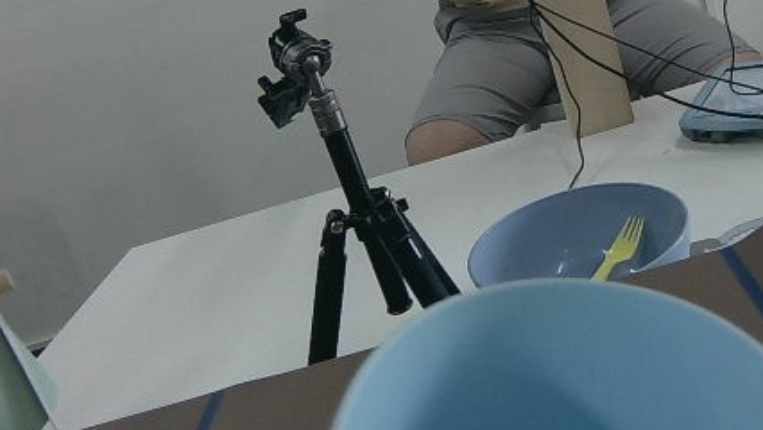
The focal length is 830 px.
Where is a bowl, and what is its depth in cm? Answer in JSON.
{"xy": [556, 237], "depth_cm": 79.8}
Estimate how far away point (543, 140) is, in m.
1.255
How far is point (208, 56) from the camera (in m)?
2.440
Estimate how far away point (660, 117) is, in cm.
120.3
